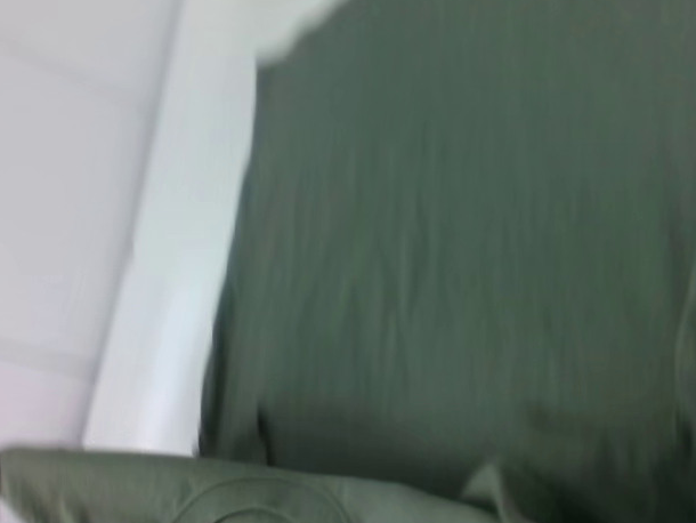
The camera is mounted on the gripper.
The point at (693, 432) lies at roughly 11.0 in from the camera.
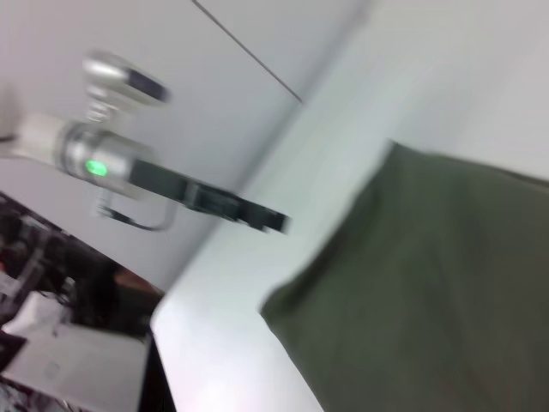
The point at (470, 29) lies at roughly 24.3 in from the camera.
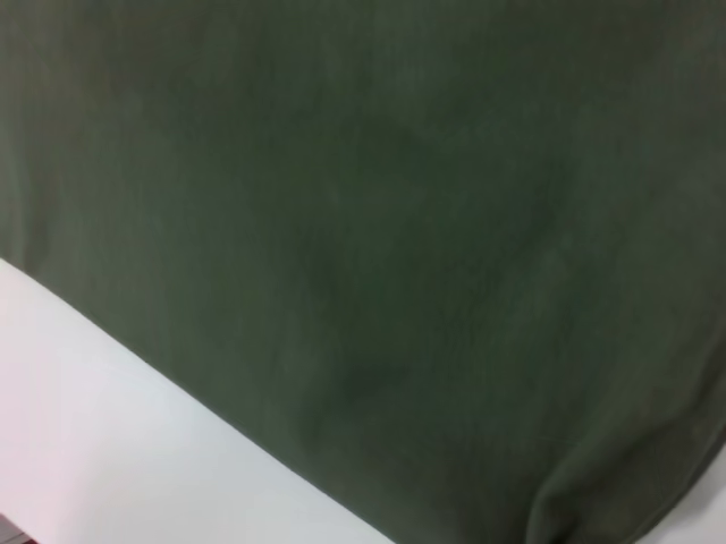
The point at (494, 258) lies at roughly 7.2 in from the camera.
